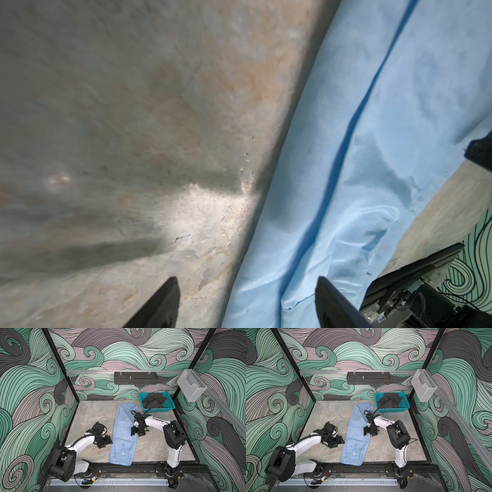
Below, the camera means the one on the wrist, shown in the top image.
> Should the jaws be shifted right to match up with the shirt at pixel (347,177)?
Yes.
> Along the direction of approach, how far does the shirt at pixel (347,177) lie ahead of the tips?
47 mm.
